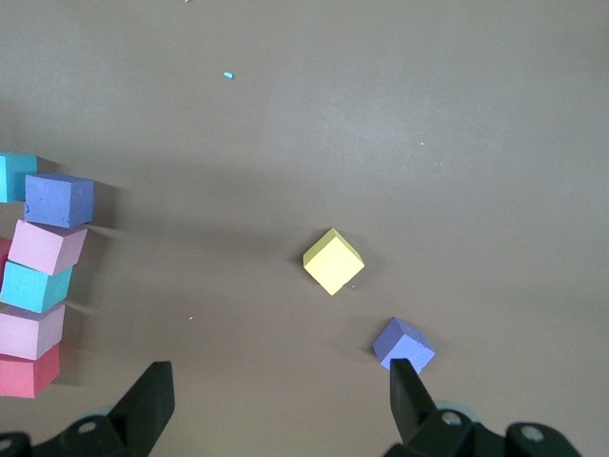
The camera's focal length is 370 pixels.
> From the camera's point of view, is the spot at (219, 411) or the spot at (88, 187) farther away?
the spot at (219, 411)
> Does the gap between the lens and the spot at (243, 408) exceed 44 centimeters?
yes
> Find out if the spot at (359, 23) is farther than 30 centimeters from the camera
yes
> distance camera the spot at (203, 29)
49.3 centimeters
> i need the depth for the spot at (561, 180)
54.2 centimeters
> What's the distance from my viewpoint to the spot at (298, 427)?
62.6 centimeters
